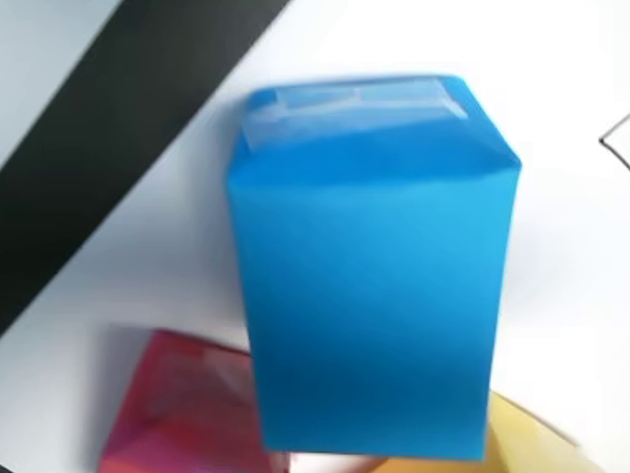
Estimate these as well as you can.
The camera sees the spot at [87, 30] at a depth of 13.8 cm.
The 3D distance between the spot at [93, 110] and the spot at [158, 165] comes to 2.2 cm.
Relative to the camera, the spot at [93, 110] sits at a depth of 14.7 cm.
